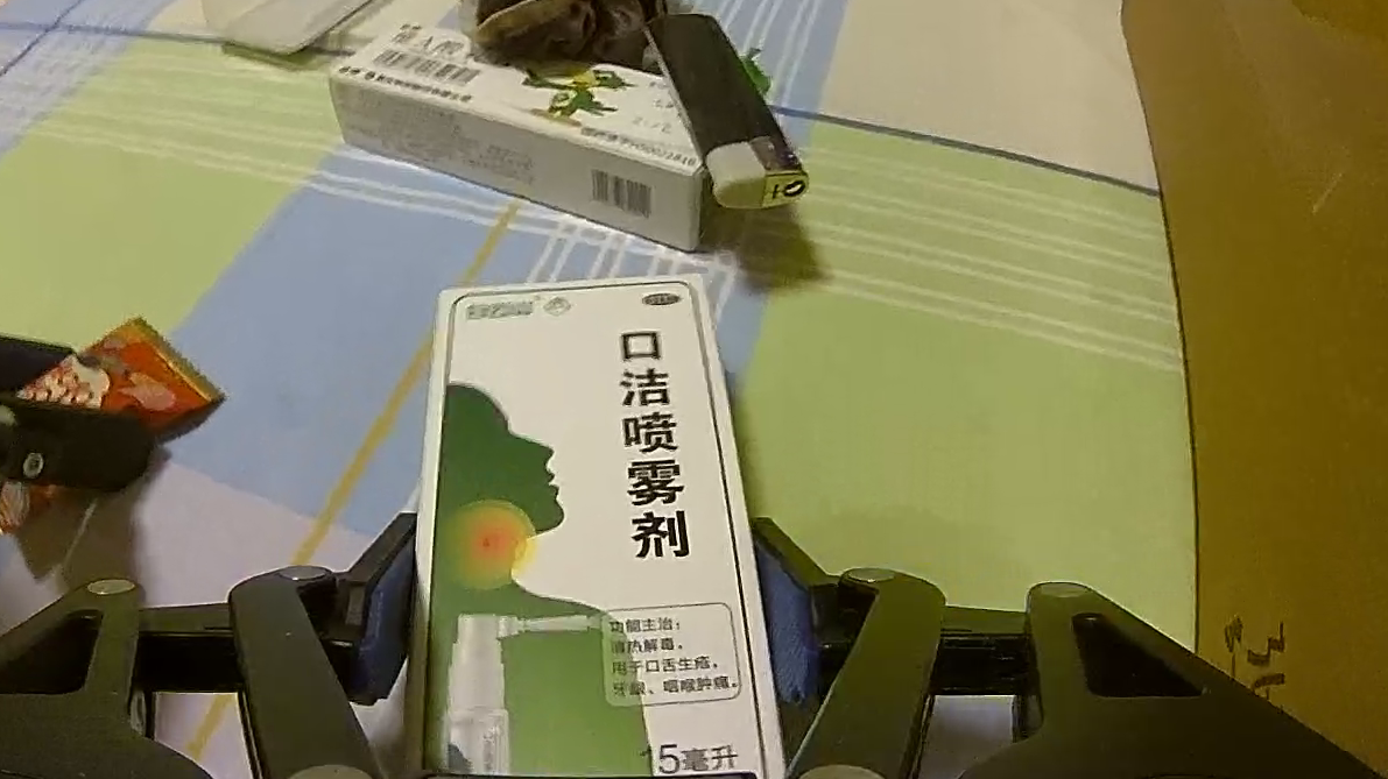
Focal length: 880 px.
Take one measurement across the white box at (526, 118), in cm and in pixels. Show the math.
Actual size ≈ 3.7 cm
Edges: (503, 193), (542, 70)
Size in pixels = sqrt((542 - 503)^2 + (193 - 70)^2) = 129 px
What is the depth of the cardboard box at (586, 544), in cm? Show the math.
Actual size ≈ 4.9 cm
Edges: (417, 555), (750, 535)
Size in pixels = sqrt((750 - 417)^2 + (555 - 535)^2) = 334 px
Distance = focal length * actual size / size in pixels = 880 * 4.9 / 334 = 12.9 cm
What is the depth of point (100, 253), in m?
0.245
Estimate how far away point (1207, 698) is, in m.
0.059
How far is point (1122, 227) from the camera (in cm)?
22.8
